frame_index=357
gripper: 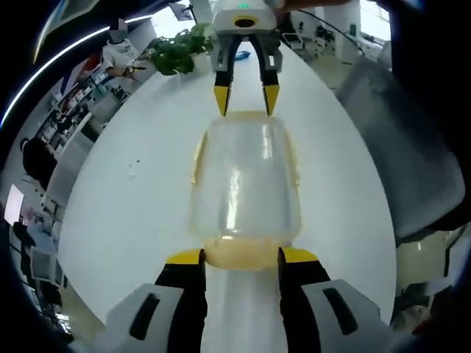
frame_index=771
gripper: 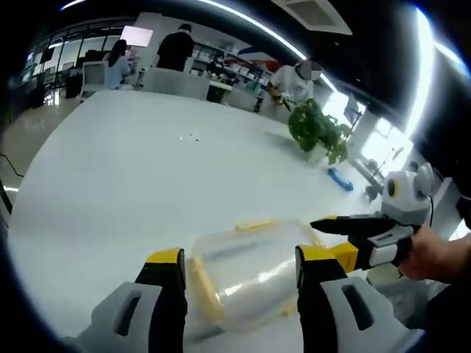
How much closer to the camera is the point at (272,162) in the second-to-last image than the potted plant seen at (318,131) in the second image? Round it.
16 in
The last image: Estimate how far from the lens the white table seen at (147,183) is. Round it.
10 in
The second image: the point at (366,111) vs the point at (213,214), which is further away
the point at (366,111)
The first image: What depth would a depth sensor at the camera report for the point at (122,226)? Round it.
11 in
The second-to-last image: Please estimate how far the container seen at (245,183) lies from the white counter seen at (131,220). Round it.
11 in
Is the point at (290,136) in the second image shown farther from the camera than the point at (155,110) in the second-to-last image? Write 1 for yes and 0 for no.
1
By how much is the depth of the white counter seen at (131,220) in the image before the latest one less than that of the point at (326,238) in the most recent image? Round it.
2 in
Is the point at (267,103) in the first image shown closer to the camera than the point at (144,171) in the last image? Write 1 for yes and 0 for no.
1
